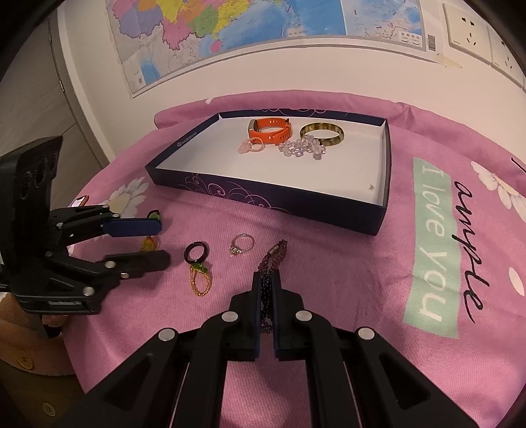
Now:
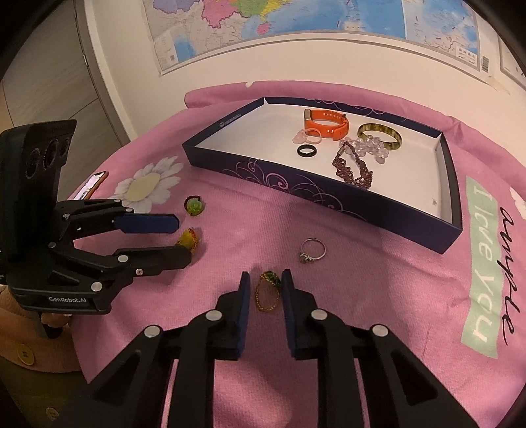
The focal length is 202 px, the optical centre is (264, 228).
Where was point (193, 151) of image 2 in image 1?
[154, 172]
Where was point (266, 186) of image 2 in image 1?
[210, 195]
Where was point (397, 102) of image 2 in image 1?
[344, 98]
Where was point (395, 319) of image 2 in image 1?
[316, 299]
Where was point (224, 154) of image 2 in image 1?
[177, 172]
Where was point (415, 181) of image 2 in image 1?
[351, 171]
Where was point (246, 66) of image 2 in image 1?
[205, 83]
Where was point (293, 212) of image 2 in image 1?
[229, 214]
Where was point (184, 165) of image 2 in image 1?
[149, 185]
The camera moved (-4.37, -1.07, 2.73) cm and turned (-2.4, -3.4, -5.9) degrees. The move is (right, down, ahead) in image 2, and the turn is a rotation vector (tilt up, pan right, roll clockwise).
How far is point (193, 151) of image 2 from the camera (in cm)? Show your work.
Match in image 1: (154, 172)
Lens distortion: too large to triangulate
Estimated depth ≈ 21.8 cm
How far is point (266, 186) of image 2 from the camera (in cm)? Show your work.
Match in image 1: (210, 195)
Lens distortion: small
With the camera's turn undone = (210, 195) rotated by (2.4, 3.4, 5.9) degrees = (226, 182)
Parallax in x = 226 − 266 = -40 px
Pixels from centre = 226 − 264 = -38 px
Depth = (focal length × move right − pixels from centre × move ahead) ÷ parallax = (202 × (-4.37) − (-38) × 2.73) ÷ (-40) = (-882.74 − (-103.74)) ÷ (-40) = -779 ÷ (-40) = 19.5 cm
